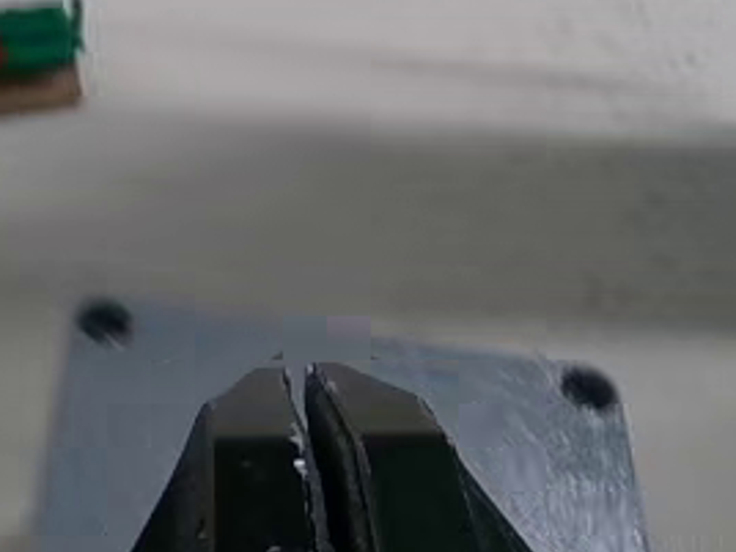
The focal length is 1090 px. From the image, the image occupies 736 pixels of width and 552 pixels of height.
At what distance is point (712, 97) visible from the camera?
0.320 metres

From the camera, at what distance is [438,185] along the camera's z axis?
266 millimetres

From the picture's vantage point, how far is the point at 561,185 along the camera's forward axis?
10.93 inches

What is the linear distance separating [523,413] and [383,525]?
0.245ft

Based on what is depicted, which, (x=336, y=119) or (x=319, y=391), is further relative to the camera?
(x=336, y=119)

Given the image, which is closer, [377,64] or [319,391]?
[319,391]

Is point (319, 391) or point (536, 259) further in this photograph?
point (536, 259)

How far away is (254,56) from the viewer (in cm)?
28.3

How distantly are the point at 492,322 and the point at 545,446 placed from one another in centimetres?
10.3

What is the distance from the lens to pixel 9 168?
237 millimetres

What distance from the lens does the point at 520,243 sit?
0.259 metres

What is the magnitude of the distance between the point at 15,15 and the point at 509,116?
0.423 ft

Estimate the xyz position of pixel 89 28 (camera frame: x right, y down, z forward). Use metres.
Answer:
(-0.073, -0.064, 0.275)

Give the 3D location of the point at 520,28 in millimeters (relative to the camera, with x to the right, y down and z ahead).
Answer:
(42, -70, 320)

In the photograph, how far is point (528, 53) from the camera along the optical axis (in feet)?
1.027

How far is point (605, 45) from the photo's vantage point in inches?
12.79

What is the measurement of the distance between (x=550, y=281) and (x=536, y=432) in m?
0.118
